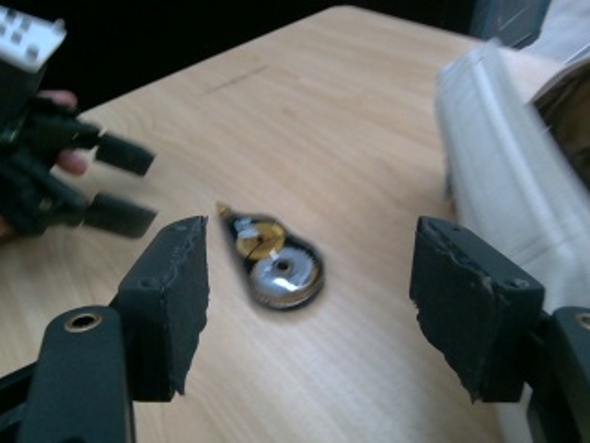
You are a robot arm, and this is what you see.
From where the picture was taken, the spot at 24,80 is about 21.2 cm away.
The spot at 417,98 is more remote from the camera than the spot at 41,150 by 12.8 cm.
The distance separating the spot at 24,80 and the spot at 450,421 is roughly 28.0 cm.
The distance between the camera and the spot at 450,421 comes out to 18.8 cm.
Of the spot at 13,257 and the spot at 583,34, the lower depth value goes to the spot at 13,257.
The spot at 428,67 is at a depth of 42.7 cm.
